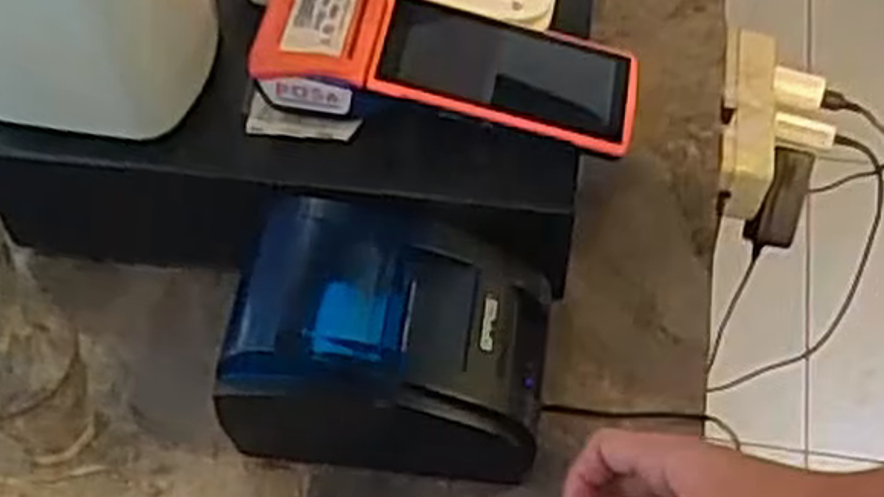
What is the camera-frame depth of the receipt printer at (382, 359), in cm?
63.0
